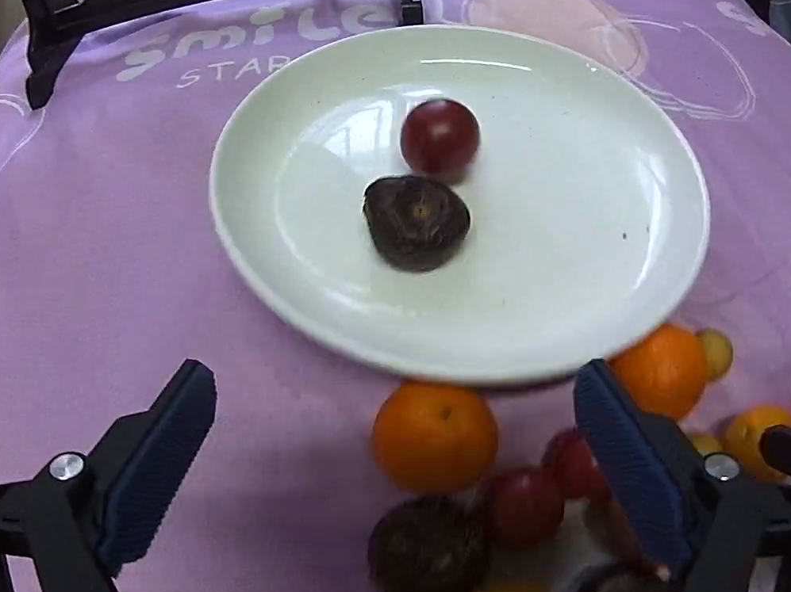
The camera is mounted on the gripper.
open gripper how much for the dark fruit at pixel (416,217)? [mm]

It measures about 46 millimetres.

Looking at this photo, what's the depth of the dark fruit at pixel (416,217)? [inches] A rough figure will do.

That's 8 inches.

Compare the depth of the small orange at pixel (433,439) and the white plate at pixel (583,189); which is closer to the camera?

The small orange is closer.

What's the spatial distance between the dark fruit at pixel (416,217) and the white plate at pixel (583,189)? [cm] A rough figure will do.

It's about 10 centimetres.

